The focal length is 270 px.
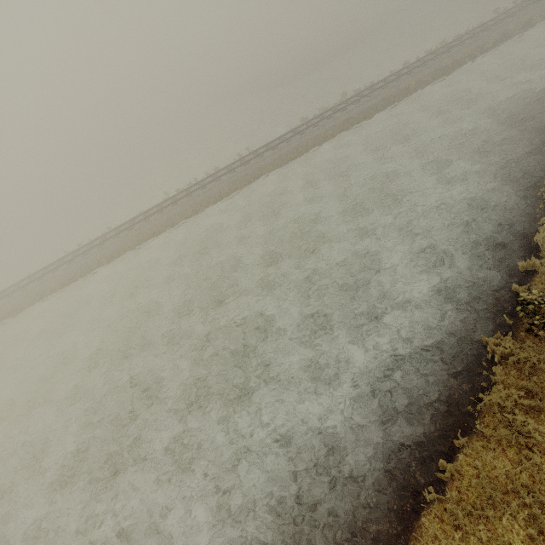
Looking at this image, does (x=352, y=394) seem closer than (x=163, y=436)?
Yes

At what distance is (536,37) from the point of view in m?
22.0

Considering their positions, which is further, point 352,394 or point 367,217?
point 367,217

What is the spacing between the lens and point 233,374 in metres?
10.1

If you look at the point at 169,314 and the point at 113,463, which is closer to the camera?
the point at 113,463

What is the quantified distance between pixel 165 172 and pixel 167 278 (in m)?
27.2

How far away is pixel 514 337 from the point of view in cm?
727

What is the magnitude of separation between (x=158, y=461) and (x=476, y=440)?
29.7 feet

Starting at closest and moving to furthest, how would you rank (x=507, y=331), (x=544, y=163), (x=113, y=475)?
(x=507, y=331) → (x=113, y=475) → (x=544, y=163)

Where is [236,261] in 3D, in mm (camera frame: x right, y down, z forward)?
(-2050, -603, 15438)

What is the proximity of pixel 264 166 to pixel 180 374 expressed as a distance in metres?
17.6

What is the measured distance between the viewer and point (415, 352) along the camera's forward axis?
8.09 meters

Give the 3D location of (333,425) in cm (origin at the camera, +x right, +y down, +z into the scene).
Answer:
(170, 426, 759)

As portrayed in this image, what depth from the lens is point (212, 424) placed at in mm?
9062

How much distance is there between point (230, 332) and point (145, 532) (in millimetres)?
6456

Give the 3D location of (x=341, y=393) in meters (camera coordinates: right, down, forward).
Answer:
(2.05, 3.62, 8.13)

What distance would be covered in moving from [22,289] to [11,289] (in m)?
2.30

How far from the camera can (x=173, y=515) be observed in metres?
7.60

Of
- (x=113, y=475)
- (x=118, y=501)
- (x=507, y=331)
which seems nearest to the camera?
(x=507, y=331)

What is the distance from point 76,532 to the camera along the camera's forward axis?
8.30 meters

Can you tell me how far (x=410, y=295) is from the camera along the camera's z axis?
31.4ft

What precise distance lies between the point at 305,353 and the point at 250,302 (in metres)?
3.93
